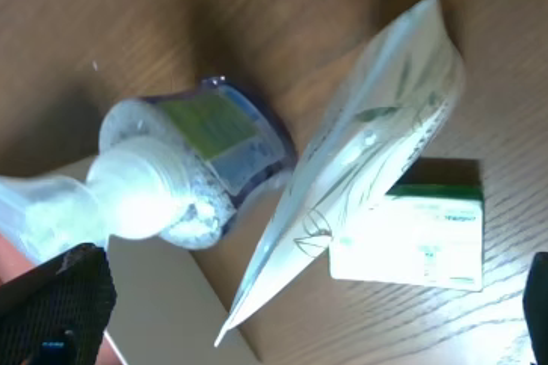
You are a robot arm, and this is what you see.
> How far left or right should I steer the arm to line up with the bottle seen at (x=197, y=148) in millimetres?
54 mm left
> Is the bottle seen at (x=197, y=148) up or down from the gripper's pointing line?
down
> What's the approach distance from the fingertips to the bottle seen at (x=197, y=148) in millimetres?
127 mm
